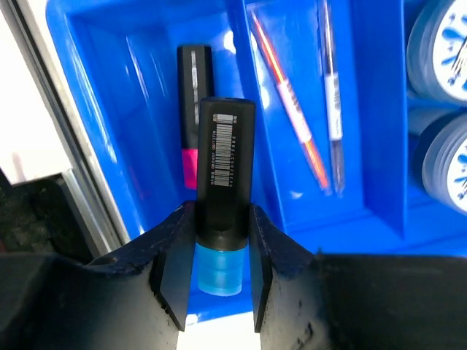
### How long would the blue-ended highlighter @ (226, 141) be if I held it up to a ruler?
8.9 centimeters.

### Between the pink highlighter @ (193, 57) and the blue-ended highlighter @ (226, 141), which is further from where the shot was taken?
The pink highlighter.

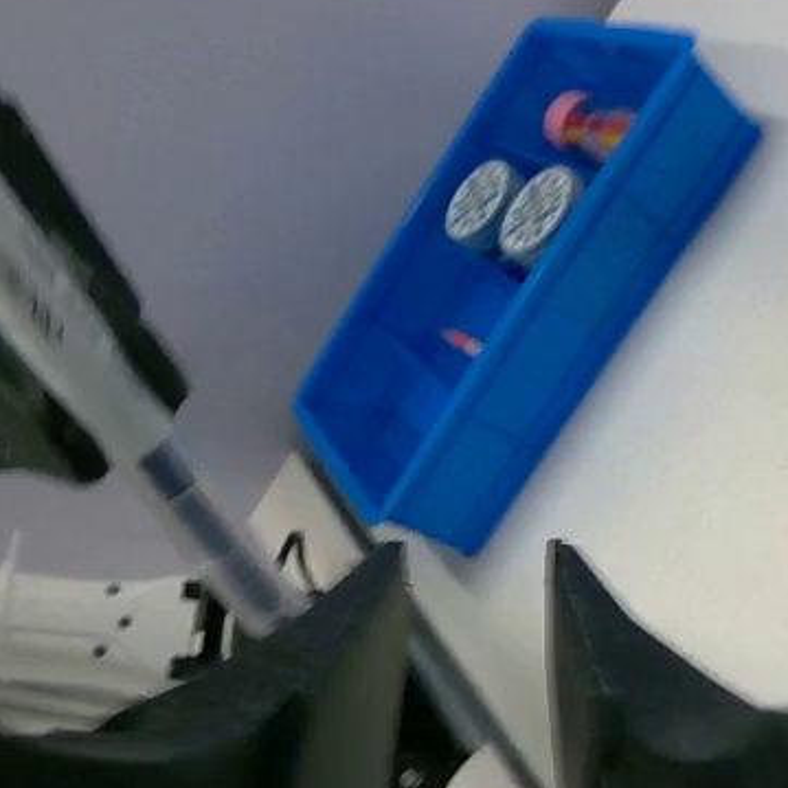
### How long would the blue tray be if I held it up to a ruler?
34.5 centimeters.

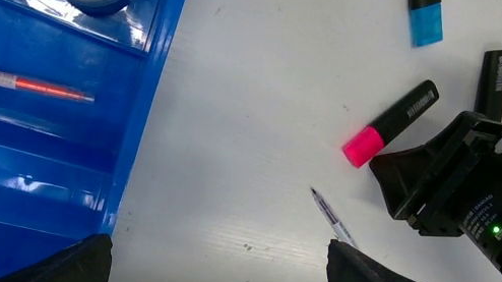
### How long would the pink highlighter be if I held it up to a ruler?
10.6 centimeters.

